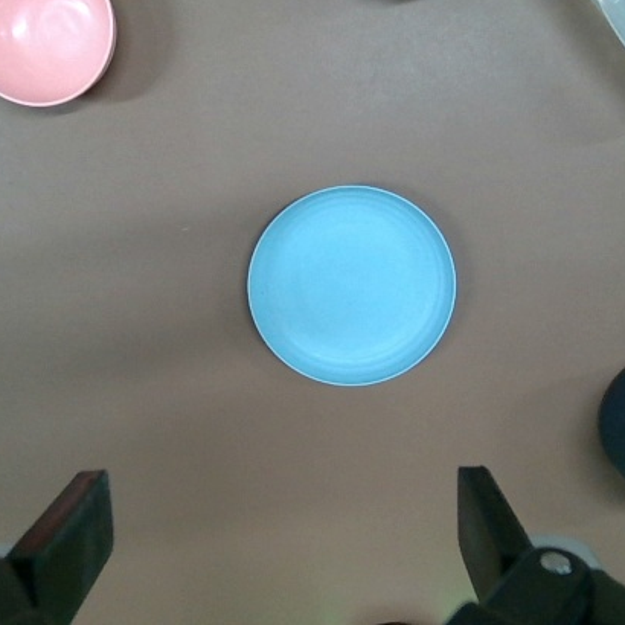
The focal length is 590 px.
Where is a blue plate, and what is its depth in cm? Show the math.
Pixel: (354, 278)
Edge pixels: (249, 285), (455, 285)
Size in the image = 455 - 249 = 206 px
Actual size ≈ 20.1 cm
Distance = focal length × actual size / size in the image = 590 × 20.1 / 206 = 57.6 cm
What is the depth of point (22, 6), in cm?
52.1
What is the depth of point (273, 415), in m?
0.621
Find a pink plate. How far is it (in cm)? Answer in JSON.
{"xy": [32, 19], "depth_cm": 52.7}
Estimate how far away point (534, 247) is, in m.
0.581
